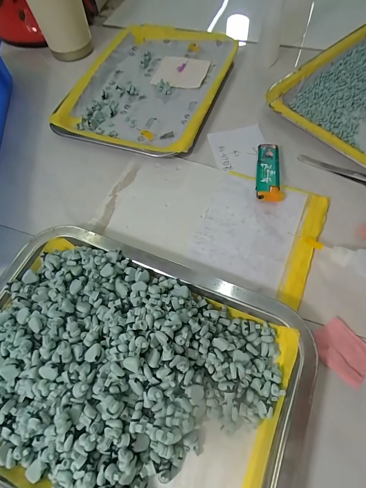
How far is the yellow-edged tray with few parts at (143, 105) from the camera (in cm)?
37.7
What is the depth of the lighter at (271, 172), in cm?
29.6
